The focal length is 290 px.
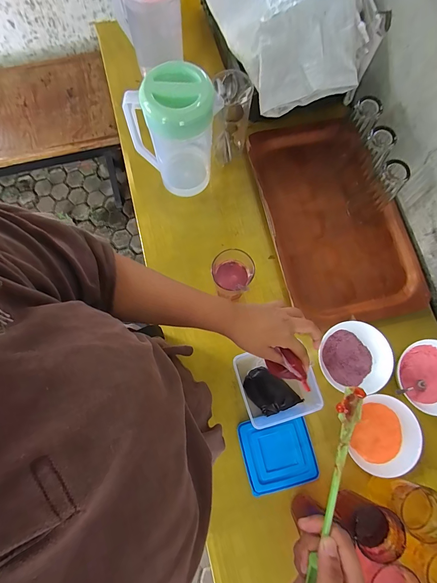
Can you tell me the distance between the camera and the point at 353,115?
0.676 meters

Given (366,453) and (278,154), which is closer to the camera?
(366,453)

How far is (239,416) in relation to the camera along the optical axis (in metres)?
0.577

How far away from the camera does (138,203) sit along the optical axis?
711 millimetres

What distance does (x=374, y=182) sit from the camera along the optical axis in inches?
25.86

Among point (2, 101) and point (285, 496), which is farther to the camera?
point (2, 101)

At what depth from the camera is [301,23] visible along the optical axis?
65.7 centimetres

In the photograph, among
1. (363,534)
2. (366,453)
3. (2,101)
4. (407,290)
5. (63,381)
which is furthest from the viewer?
(2,101)

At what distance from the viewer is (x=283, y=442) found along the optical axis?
0.560m

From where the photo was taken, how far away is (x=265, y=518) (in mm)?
519

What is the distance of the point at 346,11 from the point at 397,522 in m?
0.938

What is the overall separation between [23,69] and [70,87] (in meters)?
0.176

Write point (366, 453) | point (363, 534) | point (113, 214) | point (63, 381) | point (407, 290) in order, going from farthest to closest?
point (113, 214) → point (407, 290) → point (366, 453) → point (363, 534) → point (63, 381)

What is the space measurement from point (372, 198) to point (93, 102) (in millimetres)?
1035

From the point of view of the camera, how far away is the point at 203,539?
234 mm

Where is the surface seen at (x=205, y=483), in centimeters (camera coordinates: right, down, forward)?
(-1.3, 18.8, 26.9)

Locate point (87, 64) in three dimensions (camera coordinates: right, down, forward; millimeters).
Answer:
(-483, -819, 1158)

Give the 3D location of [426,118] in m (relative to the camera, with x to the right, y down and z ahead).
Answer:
(0.406, -0.331, 0.622)

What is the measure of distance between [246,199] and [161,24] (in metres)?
0.445

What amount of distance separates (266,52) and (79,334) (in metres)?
0.702

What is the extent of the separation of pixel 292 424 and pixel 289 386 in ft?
0.242

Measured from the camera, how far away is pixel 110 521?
0.163 meters

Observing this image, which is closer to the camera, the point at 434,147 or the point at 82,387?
the point at 82,387
